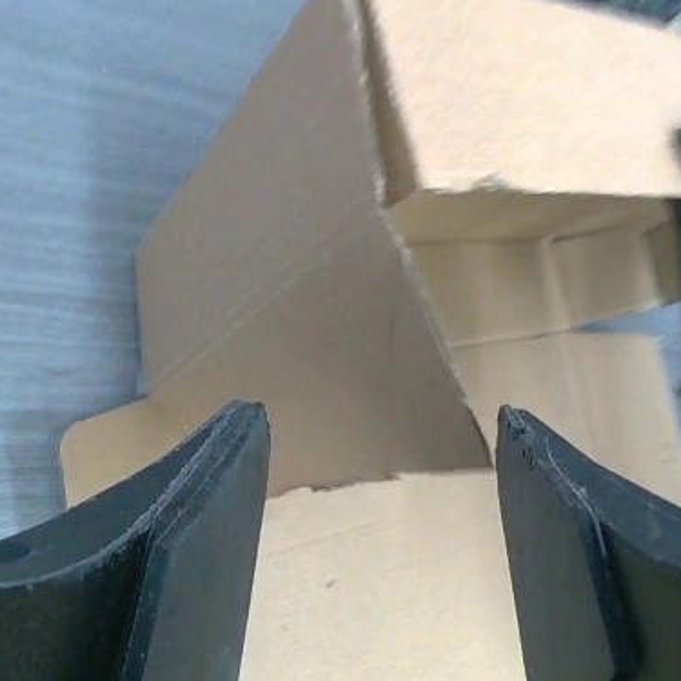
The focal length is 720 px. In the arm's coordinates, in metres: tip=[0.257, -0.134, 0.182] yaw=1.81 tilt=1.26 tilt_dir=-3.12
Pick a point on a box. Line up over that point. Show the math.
Box: at (438, 184)
Spot straight below the gripper: (147, 492)
Offset right in the image ≈ 0.004 m
Offset up in the image ≈ 0.050 m
Image right, in the arm's axes = (cos(yaw), sin(yaw)) = (cos(1.81), sin(1.81)) = (-0.237, 0.972)
Image up, in the arm's axes = (-sin(yaw), cos(yaw)) = (-0.972, -0.237)
Move = offset right * image right + offset up * image up = 0.004 * (-0.237, 0.972) + 0.050 * (-0.972, -0.237) = (-0.050, -0.008) m
Target = tip + move = (0.257, -0.134) + (-0.050, -0.008) = (0.207, -0.142) m
Length of the move = sqrt((-0.050)^2 + (-0.008)^2) = 0.051 m
Lined up before the move (within 0.02 m)? 0.051 >= 0.02, so no
